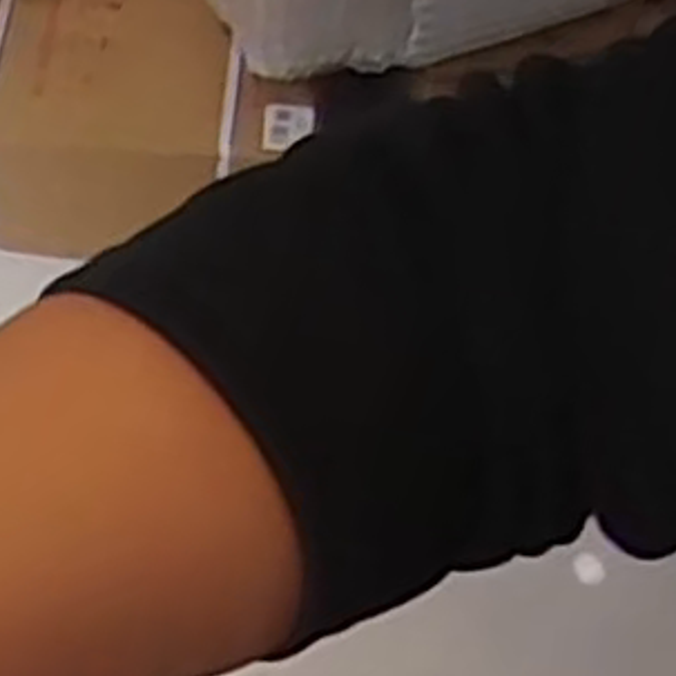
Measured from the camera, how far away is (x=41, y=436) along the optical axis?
0.830 feet

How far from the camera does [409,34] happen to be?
1435 mm

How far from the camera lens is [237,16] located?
152.6 centimetres

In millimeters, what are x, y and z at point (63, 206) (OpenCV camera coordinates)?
(-299, -143, 1552)

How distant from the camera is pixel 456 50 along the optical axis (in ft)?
4.83

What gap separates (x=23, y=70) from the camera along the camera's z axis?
59.11 inches

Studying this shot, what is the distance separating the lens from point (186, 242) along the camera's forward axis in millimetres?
302

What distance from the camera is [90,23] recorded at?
5.036ft

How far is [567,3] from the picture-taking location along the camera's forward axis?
1.47 m

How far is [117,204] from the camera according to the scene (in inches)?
61.21

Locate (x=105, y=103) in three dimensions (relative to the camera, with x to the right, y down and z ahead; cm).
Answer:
(-24.8, -25.0, 151.4)

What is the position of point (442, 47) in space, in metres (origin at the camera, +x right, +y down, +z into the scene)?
(0.108, -0.297, 1.467)
